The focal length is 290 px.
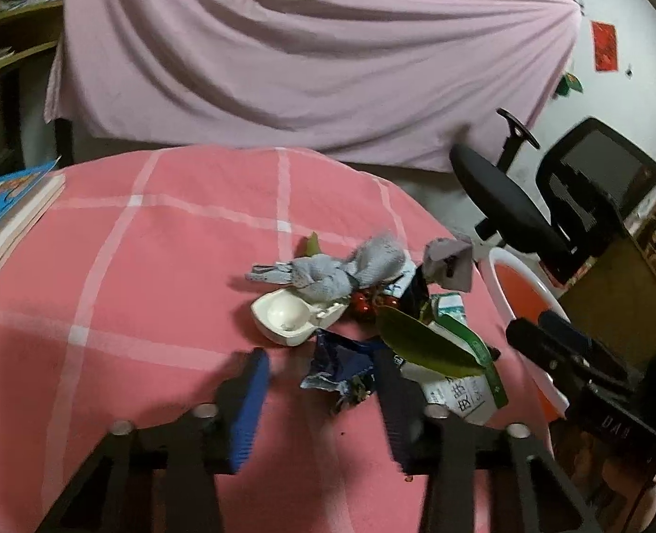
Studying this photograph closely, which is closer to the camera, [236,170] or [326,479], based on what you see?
[326,479]

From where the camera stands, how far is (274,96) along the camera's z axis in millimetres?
755

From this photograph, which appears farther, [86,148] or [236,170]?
[86,148]

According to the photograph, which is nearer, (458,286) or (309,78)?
(458,286)

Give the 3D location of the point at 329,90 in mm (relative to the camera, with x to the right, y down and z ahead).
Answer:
(10, -553, 789)

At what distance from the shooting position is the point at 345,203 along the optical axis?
241 millimetres

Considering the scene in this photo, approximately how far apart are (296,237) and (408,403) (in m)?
0.141

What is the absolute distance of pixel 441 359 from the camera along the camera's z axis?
0.124 meters

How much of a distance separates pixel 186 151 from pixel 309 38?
73.1 centimetres

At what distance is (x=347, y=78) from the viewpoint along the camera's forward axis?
77.5 cm

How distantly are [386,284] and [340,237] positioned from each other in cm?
6.9

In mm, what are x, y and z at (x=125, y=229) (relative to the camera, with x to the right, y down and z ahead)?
(-118, -23, 139)

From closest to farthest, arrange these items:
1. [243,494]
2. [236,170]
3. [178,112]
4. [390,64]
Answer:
[243,494] < [236,170] < [178,112] < [390,64]

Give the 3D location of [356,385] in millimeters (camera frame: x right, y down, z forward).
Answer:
(12, 48, 110)

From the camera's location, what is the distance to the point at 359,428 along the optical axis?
0.371 feet

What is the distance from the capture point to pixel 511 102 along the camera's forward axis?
0.864 meters

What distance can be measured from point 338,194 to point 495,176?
0.752 meters

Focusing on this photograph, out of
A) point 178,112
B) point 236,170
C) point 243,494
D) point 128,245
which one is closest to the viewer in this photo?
point 243,494

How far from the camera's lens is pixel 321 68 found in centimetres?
73.8

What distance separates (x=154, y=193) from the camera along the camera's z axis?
6.57 inches

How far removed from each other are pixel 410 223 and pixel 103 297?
25.3 cm

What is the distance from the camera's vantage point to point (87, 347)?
0.287 ft

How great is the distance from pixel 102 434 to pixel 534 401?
284mm
